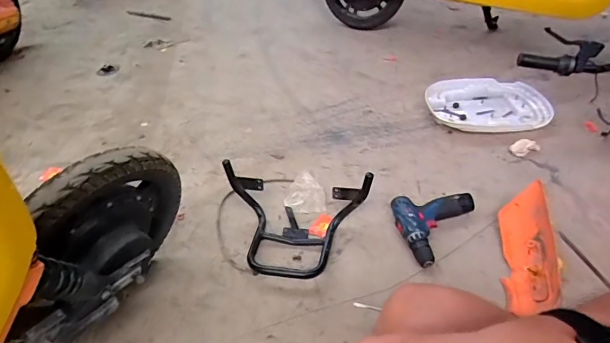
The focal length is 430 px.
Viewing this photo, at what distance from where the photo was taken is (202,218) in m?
1.048

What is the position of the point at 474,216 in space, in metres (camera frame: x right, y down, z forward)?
(0.399, 0.106, 1.004)

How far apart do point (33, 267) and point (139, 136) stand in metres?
0.916

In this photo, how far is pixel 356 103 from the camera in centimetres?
141.7

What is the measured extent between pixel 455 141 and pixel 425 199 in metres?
0.260

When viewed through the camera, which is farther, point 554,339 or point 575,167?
point 575,167

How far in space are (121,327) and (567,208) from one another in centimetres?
102.6

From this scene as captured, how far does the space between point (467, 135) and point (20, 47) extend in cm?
185.0

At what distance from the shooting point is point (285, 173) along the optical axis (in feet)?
3.788

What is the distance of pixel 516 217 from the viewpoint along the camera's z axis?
38.02 inches

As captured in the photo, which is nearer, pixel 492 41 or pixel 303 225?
pixel 303 225

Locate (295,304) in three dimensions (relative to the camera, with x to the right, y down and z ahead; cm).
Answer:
(-1.9, 26.7, 85.1)

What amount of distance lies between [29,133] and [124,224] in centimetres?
85.8

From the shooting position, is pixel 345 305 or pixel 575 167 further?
pixel 575 167

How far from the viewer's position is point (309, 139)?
4.187 ft

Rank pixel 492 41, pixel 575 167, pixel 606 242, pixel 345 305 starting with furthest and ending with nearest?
1. pixel 492 41
2. pixel 575 167
3. pixel 606 242
4. pixel 345 305

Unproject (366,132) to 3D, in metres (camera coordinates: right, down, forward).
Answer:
(0.189, -0.121, 1.302)

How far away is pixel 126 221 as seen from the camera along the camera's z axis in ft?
2.432

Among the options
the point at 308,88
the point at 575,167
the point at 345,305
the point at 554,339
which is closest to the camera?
the point at 554,339

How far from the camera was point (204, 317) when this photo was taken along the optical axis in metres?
0.837

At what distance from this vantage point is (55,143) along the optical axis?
4.279 ft

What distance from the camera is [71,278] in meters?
0.560

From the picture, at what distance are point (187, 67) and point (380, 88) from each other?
2.479 ft
